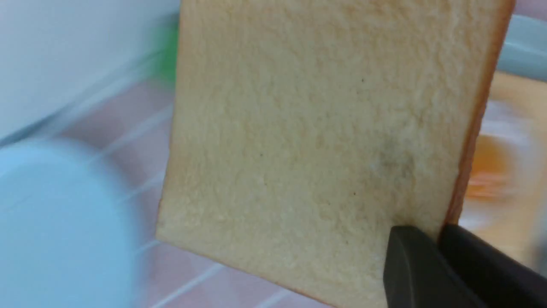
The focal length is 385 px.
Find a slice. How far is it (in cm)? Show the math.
Location: (316, 128)
Opposite edges: (172, 126), (471, 159)
Span in the image = √((471 - 172)² + (159 - 126)²) = 301 px
True span ≈ 9.3 cm
Distance = focal length · true span / span in the image = 385 · 9.3 / 301 = 11.9 cm
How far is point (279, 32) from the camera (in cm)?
11.9
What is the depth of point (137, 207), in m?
0.287
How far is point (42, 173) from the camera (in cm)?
28.9
